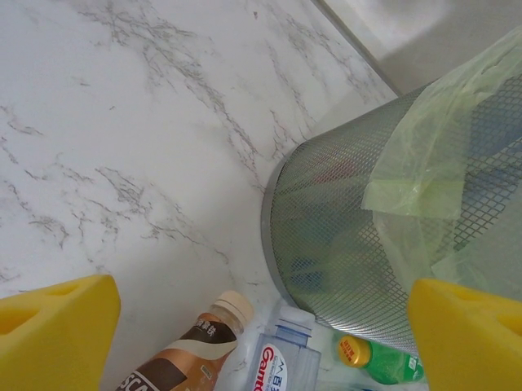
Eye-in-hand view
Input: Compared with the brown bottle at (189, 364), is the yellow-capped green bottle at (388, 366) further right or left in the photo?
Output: right
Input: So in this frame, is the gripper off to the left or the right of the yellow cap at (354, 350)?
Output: left
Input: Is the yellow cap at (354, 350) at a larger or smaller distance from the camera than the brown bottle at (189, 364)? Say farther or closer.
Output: farther
